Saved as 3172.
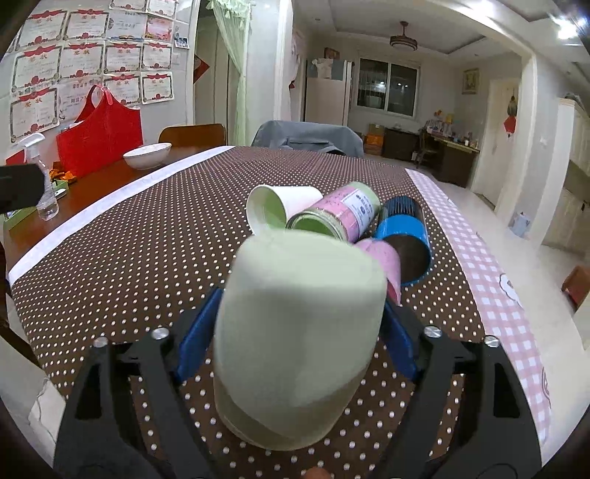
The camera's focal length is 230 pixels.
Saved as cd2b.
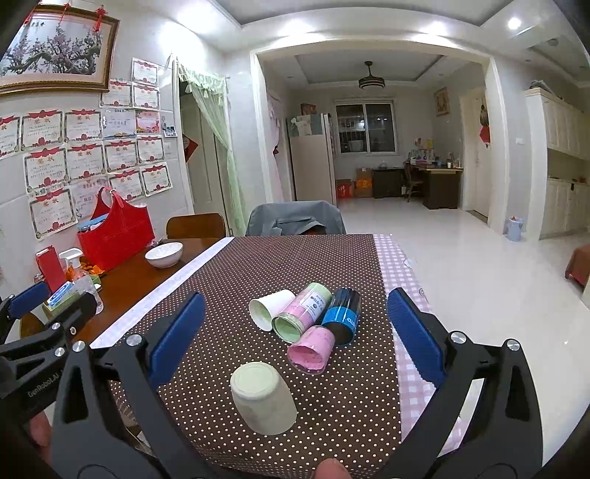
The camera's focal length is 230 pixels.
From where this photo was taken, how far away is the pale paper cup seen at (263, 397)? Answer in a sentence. The camera sees the pale paper cup seen at (263, 397) at a depth of 7.7 in.
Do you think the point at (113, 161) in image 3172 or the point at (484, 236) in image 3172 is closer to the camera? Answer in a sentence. Comparing the point at (113, 161) in image 3172 with the point at (484, 236) in image 3172, the nearer to the camera is the point at (113, 161) in image 3172.
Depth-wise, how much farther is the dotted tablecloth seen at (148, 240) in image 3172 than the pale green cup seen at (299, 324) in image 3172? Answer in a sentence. Seen from the camera, the dotted tablecloth seen at (148, 240) in image 3172 lies further off than the pale green cup seen at (299, 324) in image 3172 by about 7.4 in.
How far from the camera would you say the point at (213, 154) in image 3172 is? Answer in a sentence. The estimated depth of the point at (213, 154) in image 3172 from the camera is 27.1 in.
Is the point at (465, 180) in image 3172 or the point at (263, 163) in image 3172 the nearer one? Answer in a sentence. Comparing the point at (465, 180) in image 3172 and the point at (263, 163) in image 3172, the smaller distance from the camera belongs to the point at (263, 163) in image 3172.
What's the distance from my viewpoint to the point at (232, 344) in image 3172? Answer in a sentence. From the look of it, the point at (232, 344) in image 3172 is 3.2 in from the camera.
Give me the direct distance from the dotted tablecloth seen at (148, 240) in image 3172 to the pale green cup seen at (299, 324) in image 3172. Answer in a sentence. The direct distance between the dotted tablecloth seen at (148, 240) in image 3172 and the pale green cup seen at (299, 324) in image 3172 works out to 11.1 in.
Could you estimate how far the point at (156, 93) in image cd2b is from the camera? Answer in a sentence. The distance from the camera to the point at (156, 93) in image cd2b comes out to 48.9 in.
